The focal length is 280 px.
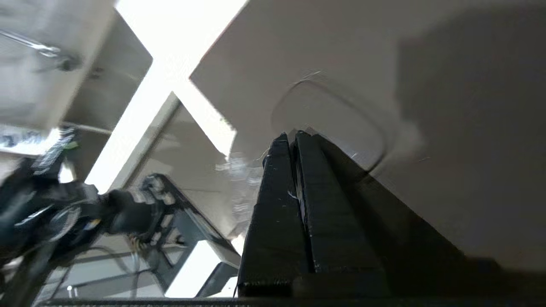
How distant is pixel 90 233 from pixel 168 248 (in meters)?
0.135

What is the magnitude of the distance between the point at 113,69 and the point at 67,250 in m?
0.775

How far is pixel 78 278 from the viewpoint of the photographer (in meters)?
0.901

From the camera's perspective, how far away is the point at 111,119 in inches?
44.66

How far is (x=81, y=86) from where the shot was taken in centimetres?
99.4

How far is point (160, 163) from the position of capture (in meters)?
0.790

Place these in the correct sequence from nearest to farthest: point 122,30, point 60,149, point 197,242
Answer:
point 60,149 → point 197,242 → point 122,30

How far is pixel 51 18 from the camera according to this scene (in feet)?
2.994

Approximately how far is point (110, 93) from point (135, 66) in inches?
5.72

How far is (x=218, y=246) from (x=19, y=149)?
0.992 metres

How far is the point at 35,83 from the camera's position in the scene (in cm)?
100.4

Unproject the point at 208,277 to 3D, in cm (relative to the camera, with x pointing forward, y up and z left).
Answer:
(46.0, -20.3, 11.0)

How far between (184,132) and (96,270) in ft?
2.013

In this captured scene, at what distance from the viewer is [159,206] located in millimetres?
551

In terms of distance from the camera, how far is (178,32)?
66.0cm

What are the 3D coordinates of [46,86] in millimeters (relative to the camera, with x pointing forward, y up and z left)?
(1026, 262, 851)

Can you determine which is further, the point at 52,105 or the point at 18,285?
the point at 52,105

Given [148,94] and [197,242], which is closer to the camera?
[197,242]

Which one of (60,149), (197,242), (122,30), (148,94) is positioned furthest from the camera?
(122,30)

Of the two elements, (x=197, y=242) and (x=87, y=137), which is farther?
(x=87, y=137)

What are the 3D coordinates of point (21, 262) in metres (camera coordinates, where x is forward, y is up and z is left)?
(0.429, -0.165, 0.392)

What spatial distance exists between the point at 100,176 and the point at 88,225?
35.9 cm

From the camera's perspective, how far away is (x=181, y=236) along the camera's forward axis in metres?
0.517
